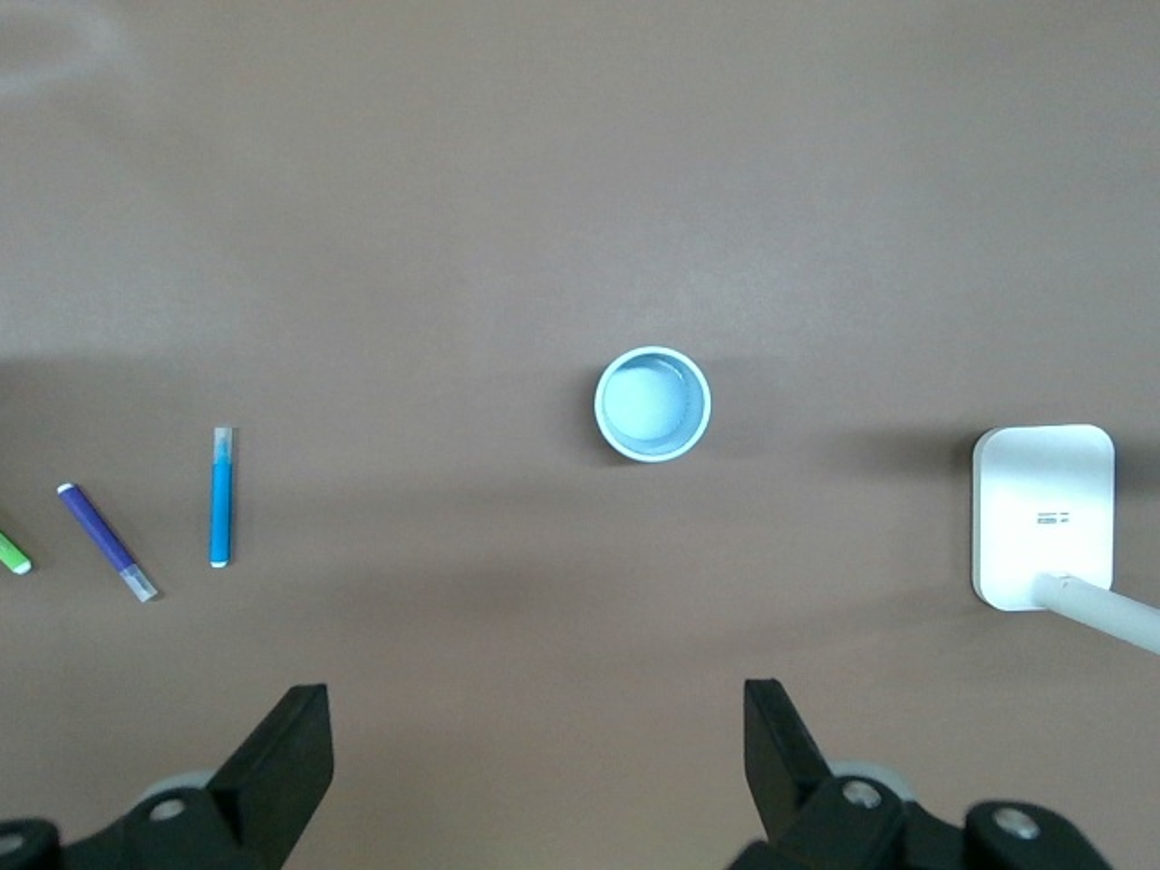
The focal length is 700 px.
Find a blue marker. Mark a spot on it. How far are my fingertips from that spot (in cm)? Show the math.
Where the fingertips would meet: at (538, 693), depth ≈ 16.4 cm
Blue marker: at (69, 493), depth ≈ 64.9 cm
Ahead = object depth - fingertip depth = 64.9 - 16.4 = 48.5 cm
Right of the fingertips ≈ -47.0 cm
Down from the fingertips ≈ -0.7 cm
Total distance = √(ahead² + right² + down²) = √(48.5² + (-47.0)² + (-0.7)²) = 67.5 cm
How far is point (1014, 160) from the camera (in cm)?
62.0
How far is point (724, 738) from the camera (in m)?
0.67
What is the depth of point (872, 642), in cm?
66.1
